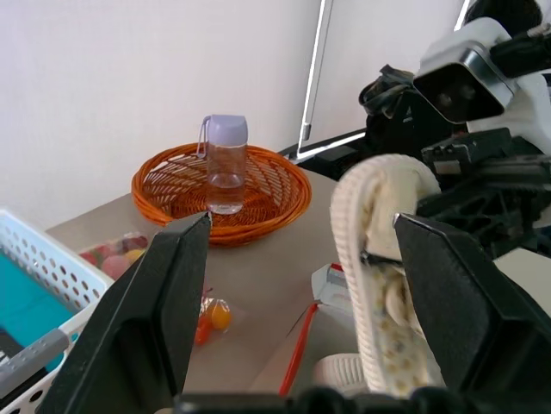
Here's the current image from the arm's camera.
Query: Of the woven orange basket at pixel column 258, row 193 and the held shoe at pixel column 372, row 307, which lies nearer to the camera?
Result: The held shoe.
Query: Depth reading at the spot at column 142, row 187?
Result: 455 mm.
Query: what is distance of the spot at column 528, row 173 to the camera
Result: 140 mm.
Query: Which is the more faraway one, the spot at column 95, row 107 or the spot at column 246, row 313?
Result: The spot at column 95, row 107.
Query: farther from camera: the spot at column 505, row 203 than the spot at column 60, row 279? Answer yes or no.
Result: No.
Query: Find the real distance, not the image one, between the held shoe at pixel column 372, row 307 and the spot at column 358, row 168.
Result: 59 mm.
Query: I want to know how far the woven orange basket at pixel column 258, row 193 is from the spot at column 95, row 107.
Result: 288 mm.
